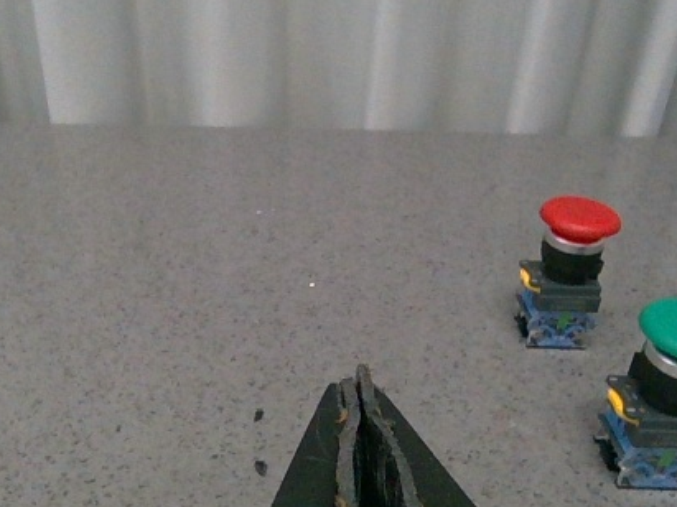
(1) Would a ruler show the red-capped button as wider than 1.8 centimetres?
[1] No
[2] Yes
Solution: [2]
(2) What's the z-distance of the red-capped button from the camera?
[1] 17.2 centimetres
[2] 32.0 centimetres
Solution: [2]
